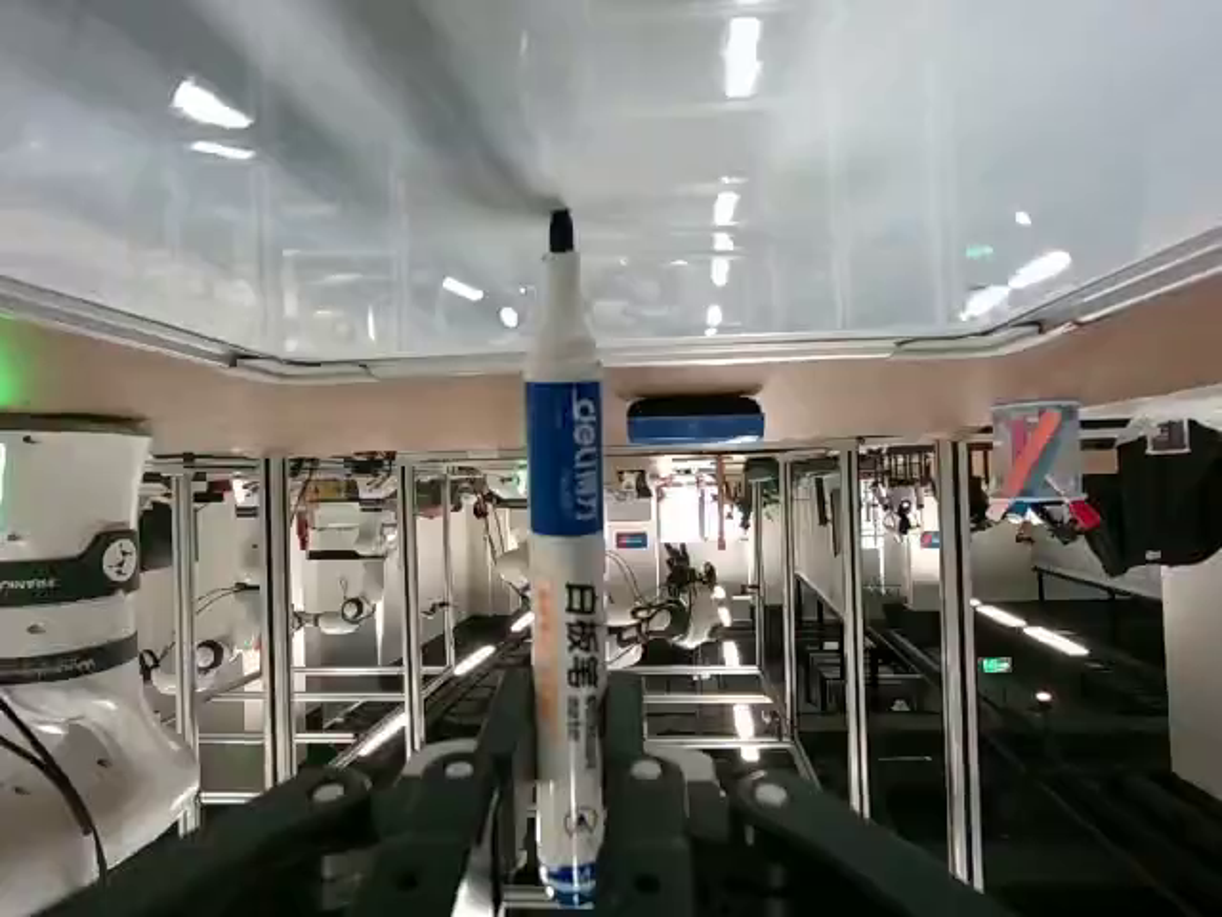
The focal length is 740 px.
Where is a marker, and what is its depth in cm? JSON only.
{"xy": [562, 574], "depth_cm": 13.0}
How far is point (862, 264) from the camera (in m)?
0.182
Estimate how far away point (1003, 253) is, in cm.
17.4
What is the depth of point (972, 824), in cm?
120.8
